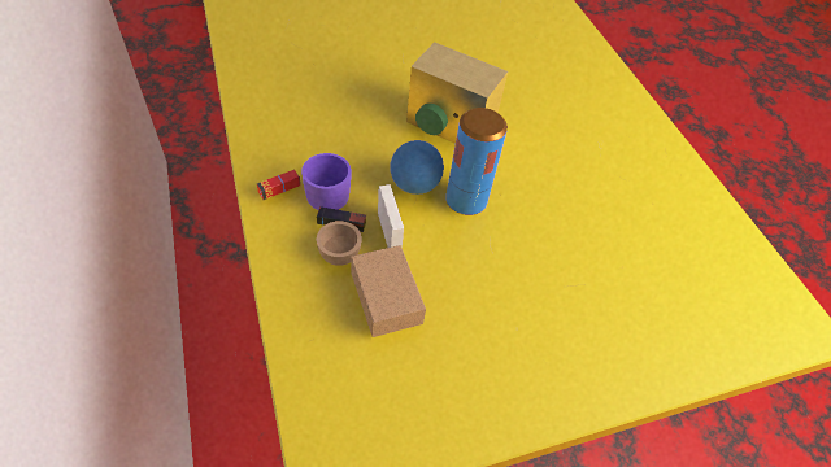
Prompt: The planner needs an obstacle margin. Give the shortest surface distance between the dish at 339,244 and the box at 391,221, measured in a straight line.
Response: Around 3.1cm.

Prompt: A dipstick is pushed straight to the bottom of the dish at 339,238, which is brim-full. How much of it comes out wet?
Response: Around 1.9cm.

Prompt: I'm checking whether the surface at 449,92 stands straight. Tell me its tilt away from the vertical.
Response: Around 0°.

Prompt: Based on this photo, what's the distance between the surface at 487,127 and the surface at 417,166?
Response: Around 10.4cm.

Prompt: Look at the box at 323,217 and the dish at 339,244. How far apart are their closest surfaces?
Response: Around 0.6cm.

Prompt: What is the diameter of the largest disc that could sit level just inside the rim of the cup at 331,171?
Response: Around 5.1cm.

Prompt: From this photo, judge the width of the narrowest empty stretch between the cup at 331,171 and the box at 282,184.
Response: Around 1.0cm.

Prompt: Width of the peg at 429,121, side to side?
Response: Around 4.3cm.

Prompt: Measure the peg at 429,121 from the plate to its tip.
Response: Around 1.2cm.

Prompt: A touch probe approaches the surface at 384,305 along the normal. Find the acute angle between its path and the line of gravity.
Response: Around 0°.

